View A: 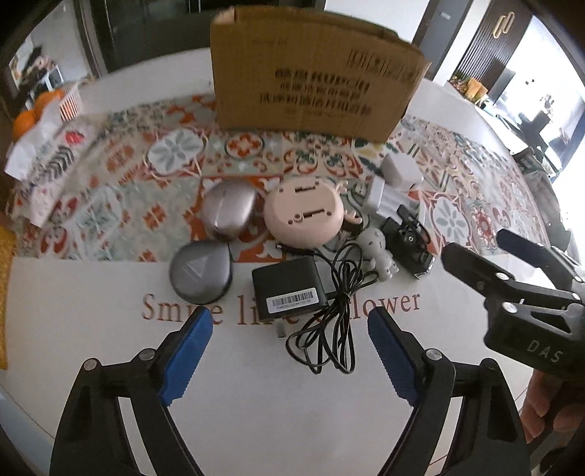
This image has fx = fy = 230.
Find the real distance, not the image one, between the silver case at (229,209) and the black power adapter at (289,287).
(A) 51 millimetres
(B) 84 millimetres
(B)
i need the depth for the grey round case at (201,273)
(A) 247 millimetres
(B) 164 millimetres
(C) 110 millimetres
(B)
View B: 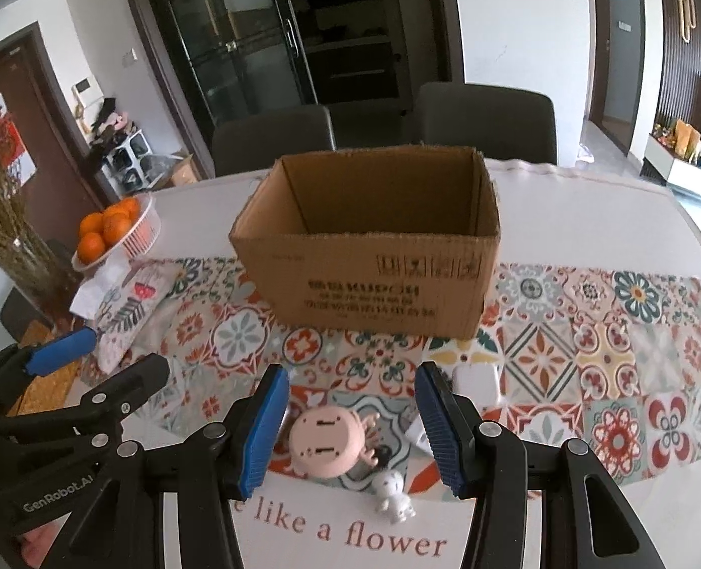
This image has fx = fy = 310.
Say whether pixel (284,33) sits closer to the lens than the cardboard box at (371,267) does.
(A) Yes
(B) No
(B)
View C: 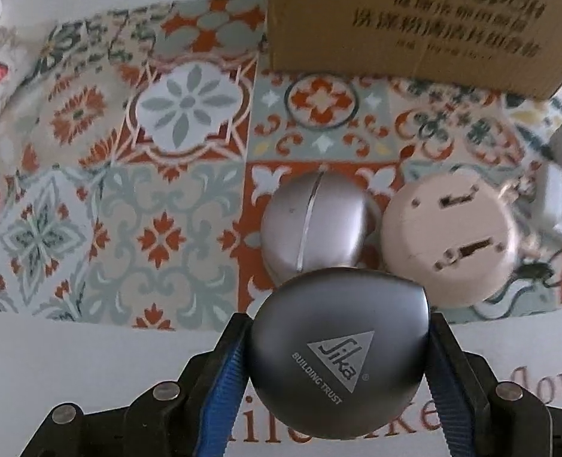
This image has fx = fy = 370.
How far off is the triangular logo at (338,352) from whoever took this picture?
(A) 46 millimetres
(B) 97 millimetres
(B)
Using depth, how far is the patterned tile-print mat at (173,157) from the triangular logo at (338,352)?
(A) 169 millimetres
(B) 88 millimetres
(A)
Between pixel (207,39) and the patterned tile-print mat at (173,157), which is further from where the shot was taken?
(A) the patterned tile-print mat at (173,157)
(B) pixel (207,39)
(B)
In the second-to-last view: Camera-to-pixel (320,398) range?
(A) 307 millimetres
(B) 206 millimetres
(A)
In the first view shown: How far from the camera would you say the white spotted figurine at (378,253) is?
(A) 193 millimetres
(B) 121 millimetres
(A)
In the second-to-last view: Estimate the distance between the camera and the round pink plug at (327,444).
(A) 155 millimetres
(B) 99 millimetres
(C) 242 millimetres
(C)
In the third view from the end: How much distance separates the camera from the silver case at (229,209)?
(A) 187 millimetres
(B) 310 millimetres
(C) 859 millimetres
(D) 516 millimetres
(A)
